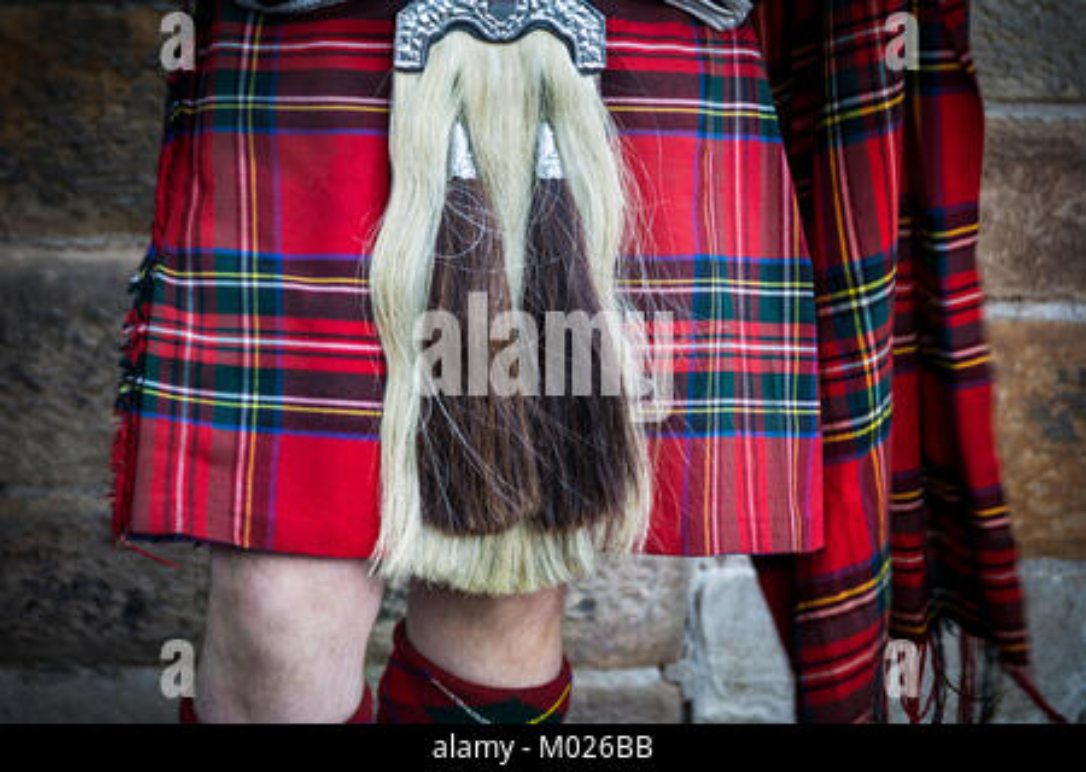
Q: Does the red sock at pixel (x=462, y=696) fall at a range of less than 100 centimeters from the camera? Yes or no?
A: yes
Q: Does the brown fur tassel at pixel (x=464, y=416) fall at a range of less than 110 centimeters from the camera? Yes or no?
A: yes
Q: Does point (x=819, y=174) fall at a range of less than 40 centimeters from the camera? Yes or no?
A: no
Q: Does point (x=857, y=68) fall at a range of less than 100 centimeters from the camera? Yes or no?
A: yes
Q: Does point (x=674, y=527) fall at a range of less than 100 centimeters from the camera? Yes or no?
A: yes
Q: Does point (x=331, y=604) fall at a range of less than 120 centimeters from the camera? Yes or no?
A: yes
